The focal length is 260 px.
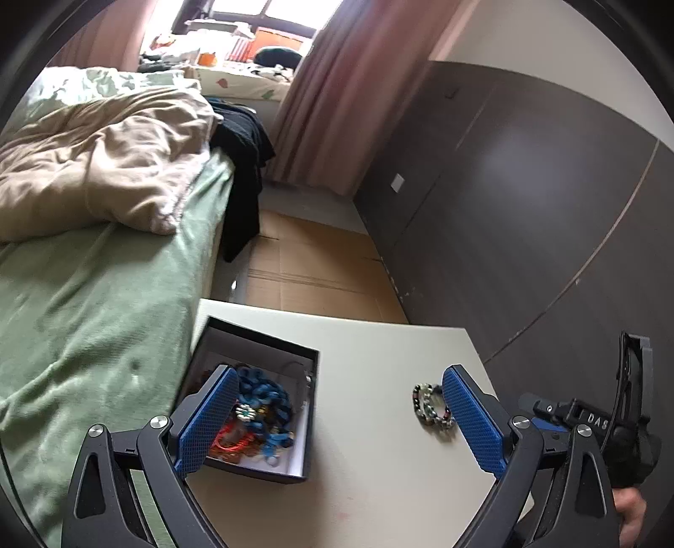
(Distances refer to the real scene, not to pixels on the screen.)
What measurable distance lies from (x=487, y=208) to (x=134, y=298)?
97.8 cm

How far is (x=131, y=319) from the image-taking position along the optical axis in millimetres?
207

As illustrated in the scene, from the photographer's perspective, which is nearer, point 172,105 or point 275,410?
point 275,410

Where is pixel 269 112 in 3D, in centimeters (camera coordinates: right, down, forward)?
(-39.5, -103.5, 118.6)

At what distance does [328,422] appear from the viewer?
237 millimetres

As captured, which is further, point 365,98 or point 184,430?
point 365,98

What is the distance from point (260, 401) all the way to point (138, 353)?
0.14 metres

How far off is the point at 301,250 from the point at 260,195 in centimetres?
50.1

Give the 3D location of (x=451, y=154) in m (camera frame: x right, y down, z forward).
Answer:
(0.492, -0.606, 0.941)

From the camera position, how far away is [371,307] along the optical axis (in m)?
1.07

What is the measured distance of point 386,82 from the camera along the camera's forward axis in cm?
109.4

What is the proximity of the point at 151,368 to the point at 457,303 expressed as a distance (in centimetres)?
90.9

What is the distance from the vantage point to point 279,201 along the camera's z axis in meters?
1.39

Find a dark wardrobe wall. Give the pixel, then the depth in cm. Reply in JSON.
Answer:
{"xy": [527, 203], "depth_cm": 62.1}

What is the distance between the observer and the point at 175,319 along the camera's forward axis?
243 millimetres

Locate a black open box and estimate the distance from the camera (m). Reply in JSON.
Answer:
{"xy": [258, 405], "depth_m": 0.188}

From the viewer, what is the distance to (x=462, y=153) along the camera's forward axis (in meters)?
0.88

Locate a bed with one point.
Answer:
(97, 270)

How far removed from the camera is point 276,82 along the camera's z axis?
1.09 m

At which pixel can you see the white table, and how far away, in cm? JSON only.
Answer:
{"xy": [371, 443], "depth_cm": 23.7}

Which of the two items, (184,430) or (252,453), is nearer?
(184,430)

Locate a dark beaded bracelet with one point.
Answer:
(429, 408)
